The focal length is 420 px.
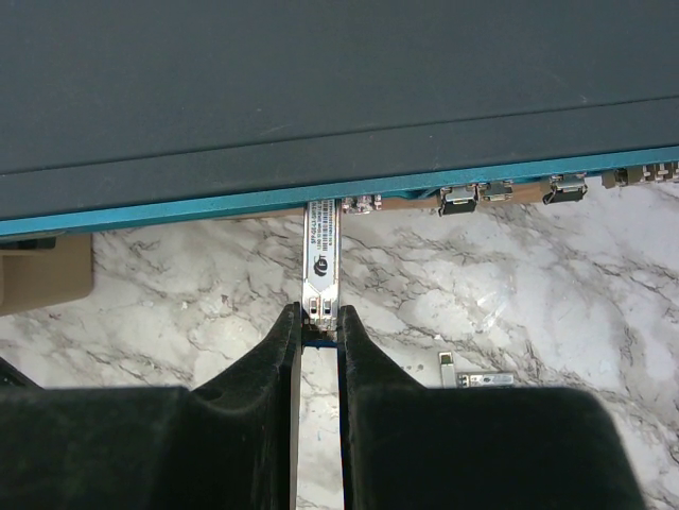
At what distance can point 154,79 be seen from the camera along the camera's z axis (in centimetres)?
13.9

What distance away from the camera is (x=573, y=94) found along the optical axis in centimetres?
13.6

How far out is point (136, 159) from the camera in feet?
0.46

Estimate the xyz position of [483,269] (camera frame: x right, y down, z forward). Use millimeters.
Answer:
(150, 12, 442)

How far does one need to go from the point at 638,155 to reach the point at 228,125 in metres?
0.14

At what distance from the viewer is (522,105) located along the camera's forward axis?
5.39 inches

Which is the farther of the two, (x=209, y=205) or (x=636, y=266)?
(x=636, y=266)

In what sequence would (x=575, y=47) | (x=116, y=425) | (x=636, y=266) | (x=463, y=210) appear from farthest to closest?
1. (x=636, y=266)
2. (x=463, y=210)
3. (x=575, y=47)
4. (x=116, y=425)

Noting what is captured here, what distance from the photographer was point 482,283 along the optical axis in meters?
0.44

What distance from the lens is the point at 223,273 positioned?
0.46m

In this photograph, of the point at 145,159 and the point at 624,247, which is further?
the point at 624,247

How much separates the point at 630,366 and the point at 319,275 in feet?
1.44

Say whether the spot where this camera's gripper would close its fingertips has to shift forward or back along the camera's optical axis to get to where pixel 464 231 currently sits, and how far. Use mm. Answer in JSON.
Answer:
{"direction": "forward", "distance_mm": 294}

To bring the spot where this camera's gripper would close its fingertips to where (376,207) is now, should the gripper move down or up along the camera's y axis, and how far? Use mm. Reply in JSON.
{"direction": "up", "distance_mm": 38}

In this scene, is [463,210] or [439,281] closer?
[463,210]

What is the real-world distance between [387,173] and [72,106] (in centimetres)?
10.9

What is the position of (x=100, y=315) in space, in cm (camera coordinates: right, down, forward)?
(-27.5, 6.4, 46.7)

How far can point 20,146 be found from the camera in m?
0.14

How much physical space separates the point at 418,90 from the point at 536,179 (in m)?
0.05

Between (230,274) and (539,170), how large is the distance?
375mm

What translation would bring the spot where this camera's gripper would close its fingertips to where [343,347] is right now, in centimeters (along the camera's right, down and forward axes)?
(0.6, 0.2, -4.8)

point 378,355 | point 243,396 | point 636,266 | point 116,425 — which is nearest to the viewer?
point 116,425

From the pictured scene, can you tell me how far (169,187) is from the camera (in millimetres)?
140

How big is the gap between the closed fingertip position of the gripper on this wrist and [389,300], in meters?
0.31

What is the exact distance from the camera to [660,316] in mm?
432

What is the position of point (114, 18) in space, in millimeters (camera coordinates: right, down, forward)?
(-77, -80, 138)

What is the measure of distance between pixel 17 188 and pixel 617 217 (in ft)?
1.63
